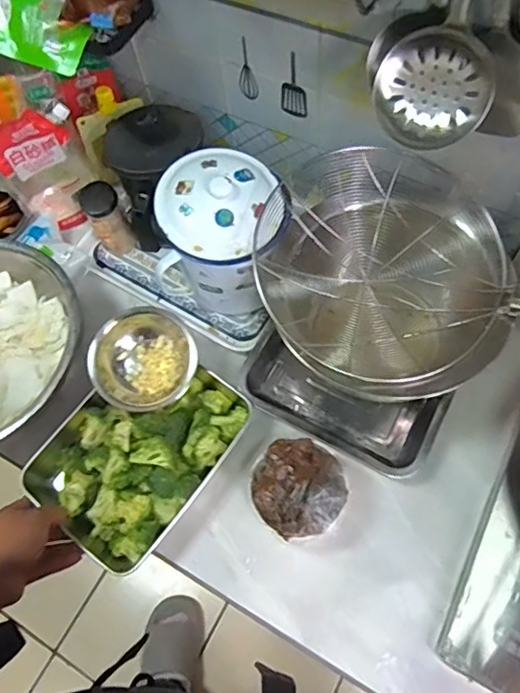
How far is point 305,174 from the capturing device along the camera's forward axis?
81.2 cm

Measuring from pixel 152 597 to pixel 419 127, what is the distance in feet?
3.842

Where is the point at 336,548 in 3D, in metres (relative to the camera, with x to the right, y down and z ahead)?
(0.091, 0.241, 0.666)

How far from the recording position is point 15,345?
0.779 meters

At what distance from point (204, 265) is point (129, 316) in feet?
0.400

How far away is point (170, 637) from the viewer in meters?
1.276

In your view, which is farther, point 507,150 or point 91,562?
point 91,562

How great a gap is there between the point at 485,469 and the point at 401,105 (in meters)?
0.446

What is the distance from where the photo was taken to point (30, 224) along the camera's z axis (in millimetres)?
846

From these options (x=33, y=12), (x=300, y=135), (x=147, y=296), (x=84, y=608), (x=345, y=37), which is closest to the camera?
(x=345, y=37)

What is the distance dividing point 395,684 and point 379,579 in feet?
0.332

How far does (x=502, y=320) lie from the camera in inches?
24.01

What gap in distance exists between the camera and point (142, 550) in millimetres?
655

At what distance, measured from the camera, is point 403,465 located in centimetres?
66.3

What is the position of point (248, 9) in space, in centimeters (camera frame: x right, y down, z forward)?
(-1.4, -39.8, 61.8)

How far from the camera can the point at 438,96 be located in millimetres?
540

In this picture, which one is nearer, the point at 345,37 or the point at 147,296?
the point at 345,37

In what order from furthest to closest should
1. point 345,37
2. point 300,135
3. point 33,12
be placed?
point 300,135 → point 33,12 → point 345,37

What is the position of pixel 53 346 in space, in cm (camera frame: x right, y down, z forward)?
(-29.1, -0.1, 77.3)

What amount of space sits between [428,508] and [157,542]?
1.069 ft

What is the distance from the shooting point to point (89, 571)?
1350mm

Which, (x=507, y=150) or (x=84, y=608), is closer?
(x=507, y=150)

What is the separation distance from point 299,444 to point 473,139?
42.0cm
